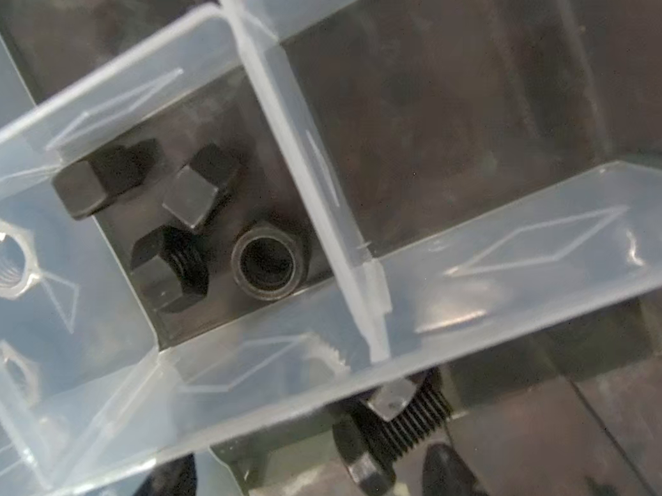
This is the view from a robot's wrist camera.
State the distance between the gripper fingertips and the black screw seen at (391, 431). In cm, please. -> 4.0 cm
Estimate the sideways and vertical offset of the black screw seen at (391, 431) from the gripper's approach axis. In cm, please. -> right: 2.4 cm and down: 2.1 cm
